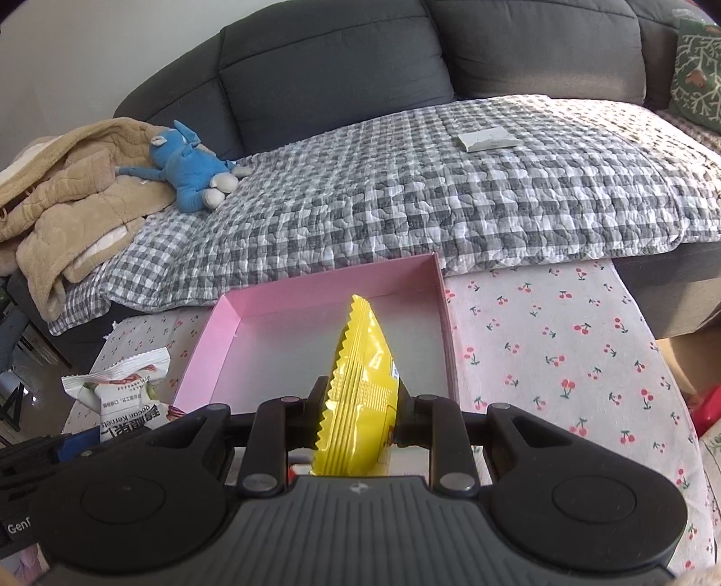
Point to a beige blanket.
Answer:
(67, 203)

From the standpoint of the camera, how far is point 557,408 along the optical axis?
217 millimetres

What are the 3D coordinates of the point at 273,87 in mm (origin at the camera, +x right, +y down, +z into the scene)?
(-209, -548, 693)

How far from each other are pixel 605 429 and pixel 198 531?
0.870ft

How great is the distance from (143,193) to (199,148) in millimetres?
187

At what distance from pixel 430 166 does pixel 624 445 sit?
370 mm

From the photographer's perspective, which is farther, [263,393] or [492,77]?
[492,77]

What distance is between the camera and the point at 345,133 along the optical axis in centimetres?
67.2

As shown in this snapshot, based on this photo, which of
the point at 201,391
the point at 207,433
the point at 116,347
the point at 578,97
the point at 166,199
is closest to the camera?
the point at 207,433

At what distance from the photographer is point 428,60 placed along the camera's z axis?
2.063ft

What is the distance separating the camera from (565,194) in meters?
0.306

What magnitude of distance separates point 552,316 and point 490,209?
0.131 metres

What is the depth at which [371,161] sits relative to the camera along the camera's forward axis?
0.480 m

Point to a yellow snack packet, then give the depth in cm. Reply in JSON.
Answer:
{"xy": [361, 388], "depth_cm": 9.6}

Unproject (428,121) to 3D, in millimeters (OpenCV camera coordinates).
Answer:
(138, -356, 566)

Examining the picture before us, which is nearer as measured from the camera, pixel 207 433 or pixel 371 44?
pixel 207 433

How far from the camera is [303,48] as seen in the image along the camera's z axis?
2.104 ft

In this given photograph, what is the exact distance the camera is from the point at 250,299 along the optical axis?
37.9 cm

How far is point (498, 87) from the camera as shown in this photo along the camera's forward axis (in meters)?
0.604
